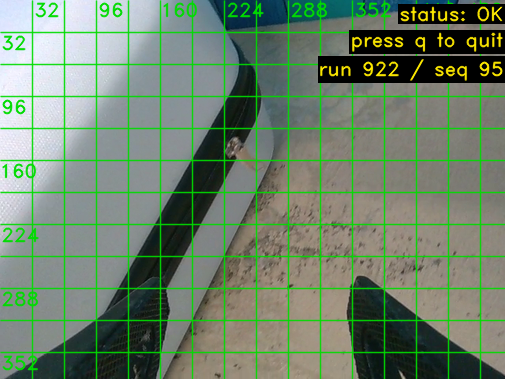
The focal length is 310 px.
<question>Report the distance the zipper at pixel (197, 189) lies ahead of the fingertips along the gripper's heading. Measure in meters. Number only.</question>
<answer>0.109</answer>
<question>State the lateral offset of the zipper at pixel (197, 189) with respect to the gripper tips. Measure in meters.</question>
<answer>left 0.039</answer>
